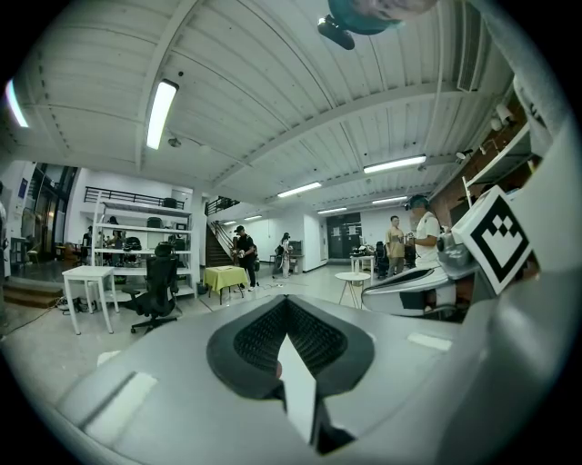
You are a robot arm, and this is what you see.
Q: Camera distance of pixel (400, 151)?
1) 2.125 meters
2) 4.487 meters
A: 1
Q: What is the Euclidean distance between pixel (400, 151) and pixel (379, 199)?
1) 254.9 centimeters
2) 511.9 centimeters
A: 1
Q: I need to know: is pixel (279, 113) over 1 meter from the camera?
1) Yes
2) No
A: 1
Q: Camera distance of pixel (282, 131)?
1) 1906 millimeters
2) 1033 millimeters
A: 1
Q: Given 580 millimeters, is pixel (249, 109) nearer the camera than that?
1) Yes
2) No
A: 2
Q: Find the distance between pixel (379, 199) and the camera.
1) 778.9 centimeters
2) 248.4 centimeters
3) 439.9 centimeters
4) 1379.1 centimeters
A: 3
